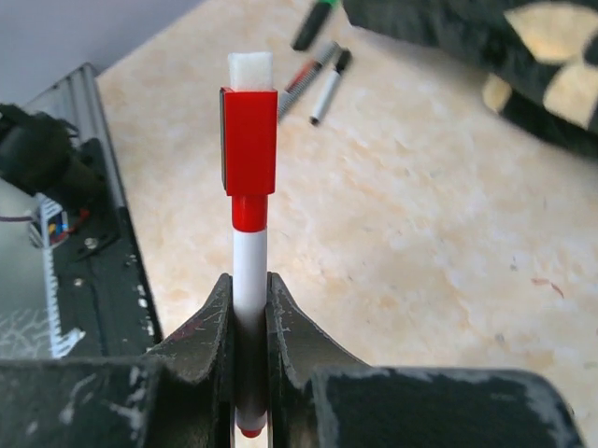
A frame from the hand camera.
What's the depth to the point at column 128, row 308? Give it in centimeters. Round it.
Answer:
~43 cm
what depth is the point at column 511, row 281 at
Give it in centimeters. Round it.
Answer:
~33 cm
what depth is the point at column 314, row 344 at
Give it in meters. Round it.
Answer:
~0.08 m
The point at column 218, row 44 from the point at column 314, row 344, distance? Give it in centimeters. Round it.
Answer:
~60 cm
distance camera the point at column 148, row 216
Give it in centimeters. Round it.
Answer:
~48 cm
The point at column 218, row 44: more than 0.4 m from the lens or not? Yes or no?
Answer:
yes
